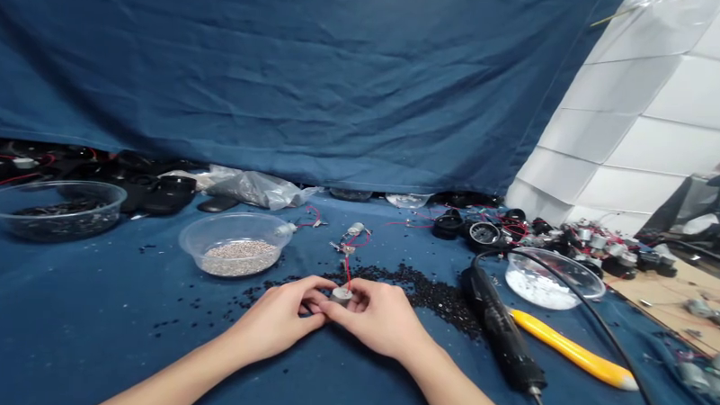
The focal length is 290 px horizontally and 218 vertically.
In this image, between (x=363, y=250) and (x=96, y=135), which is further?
(x=96, y=135)

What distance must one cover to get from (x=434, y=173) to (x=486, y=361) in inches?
19.10

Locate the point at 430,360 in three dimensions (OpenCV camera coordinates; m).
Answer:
(0.066, 0.194, 0.265)

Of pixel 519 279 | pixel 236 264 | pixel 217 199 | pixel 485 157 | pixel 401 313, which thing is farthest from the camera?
pixel 485 157

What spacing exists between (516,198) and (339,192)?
51.2cm

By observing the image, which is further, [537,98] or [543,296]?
[537,98]

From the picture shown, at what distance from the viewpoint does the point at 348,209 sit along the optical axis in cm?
66.6

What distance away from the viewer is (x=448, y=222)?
2.000 ft

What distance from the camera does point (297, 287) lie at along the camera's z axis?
1.049 feet

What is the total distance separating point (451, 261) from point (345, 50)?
1.890ft

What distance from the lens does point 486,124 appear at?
64.2 centimetres

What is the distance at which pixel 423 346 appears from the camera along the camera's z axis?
0.905 feet

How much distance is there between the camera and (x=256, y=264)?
0.413 meters

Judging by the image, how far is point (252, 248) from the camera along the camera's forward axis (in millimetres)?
457

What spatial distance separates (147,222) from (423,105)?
1.964 ft

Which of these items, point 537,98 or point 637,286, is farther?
point 537,98

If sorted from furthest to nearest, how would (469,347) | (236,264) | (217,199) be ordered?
(217,199)
(236,264)
(469,347)

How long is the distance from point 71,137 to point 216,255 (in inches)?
19.20

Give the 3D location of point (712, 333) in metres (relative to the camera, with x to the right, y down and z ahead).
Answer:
(0.530, 0.261, 0.404)

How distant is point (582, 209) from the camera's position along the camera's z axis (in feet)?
2.004

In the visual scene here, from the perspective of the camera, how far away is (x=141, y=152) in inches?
25.51

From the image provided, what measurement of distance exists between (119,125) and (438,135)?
67.1cm

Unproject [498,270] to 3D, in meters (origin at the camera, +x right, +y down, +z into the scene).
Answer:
(0.249, 0.162, 0.503)
